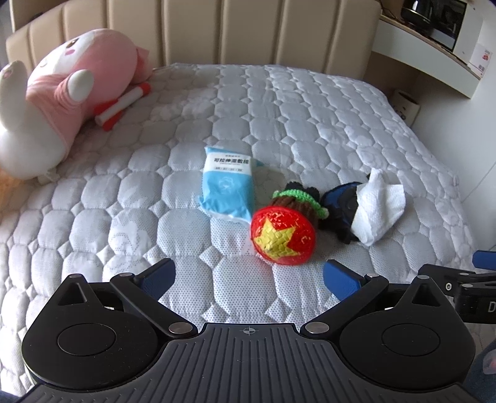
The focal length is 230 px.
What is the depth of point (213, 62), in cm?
64.4
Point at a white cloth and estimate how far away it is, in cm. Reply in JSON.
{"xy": [381, 200], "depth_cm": 28.6}
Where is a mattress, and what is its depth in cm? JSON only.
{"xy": [121, 209], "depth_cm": 29.6}
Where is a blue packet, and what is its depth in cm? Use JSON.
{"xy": [228, 197], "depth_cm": 27.7}
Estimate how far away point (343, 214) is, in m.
0.30
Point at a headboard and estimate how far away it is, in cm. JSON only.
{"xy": [328, 37], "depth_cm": 58.5}
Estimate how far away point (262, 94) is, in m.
0.51
